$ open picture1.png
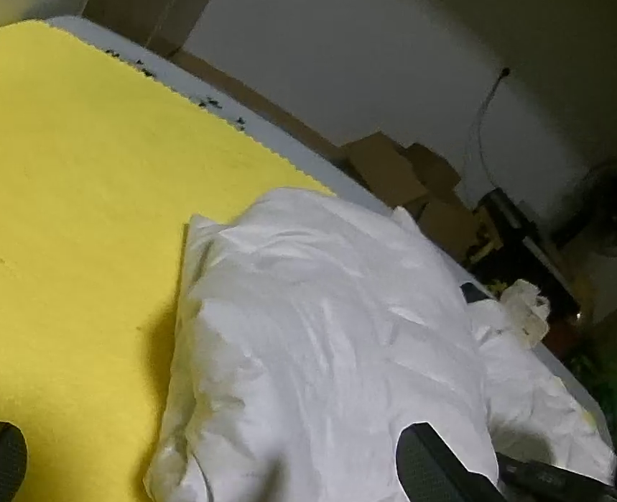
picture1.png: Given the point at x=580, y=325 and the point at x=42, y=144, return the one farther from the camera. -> point at x=580, y=325
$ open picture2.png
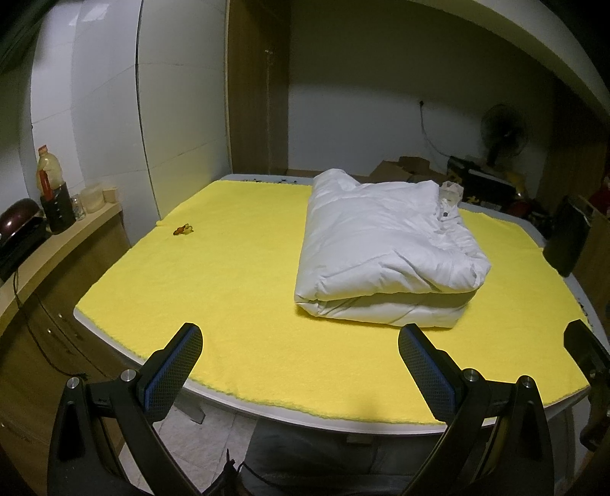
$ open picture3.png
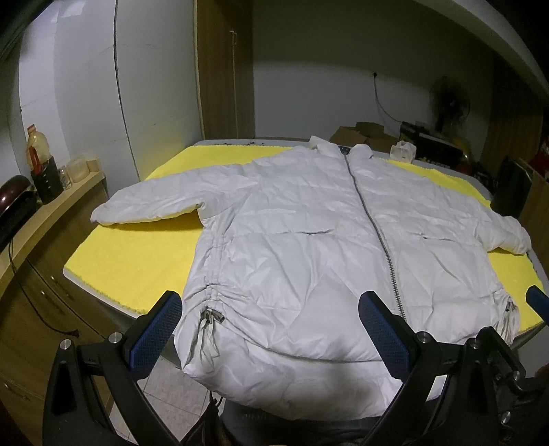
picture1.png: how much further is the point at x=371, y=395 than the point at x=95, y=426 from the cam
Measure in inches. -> 3.0
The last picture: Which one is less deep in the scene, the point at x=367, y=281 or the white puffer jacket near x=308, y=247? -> point at x=367, y=281
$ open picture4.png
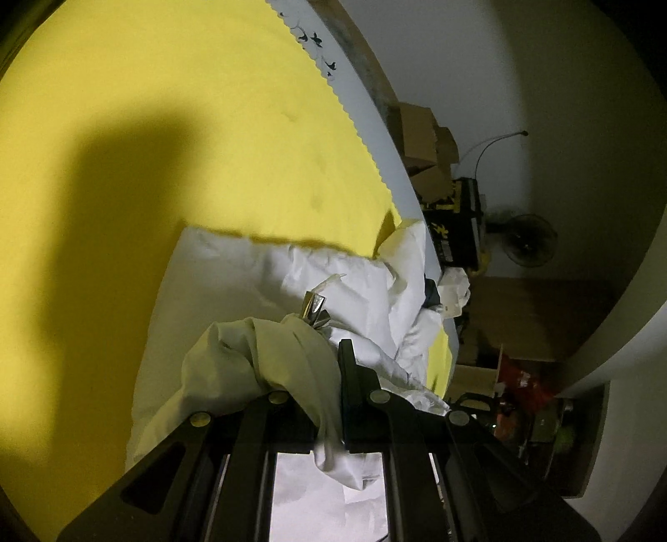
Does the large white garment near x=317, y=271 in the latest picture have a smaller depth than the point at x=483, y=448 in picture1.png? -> yes
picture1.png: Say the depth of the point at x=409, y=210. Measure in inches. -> 58.1
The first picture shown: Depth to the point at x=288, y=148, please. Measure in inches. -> 24.7
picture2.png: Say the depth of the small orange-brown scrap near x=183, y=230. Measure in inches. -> 21.5
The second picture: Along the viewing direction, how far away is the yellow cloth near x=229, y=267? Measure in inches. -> 17.1
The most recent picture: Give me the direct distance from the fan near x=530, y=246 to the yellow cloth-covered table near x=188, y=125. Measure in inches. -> 74.5
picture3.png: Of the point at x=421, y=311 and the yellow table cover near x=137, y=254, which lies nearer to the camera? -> point at x=421, y=311
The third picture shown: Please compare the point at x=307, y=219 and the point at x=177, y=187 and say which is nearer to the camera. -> point at x=307, y=219
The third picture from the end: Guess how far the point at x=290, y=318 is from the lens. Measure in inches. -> 13.4
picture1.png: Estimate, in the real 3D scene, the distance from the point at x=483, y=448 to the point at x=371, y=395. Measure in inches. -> 4.6
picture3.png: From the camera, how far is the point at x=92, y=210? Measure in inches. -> 21.3
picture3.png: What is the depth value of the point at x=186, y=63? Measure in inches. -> 24.9
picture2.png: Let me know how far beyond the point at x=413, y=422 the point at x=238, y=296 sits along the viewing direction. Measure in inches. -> 6.9
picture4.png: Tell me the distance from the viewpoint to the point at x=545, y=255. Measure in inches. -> 51.1
